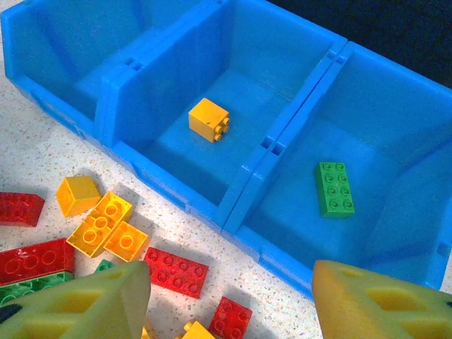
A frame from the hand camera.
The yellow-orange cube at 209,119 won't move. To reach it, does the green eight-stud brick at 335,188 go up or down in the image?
up
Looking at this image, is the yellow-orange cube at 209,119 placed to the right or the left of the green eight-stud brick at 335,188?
left
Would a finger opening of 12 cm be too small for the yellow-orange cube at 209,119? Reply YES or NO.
NO
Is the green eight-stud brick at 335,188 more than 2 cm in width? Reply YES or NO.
YES
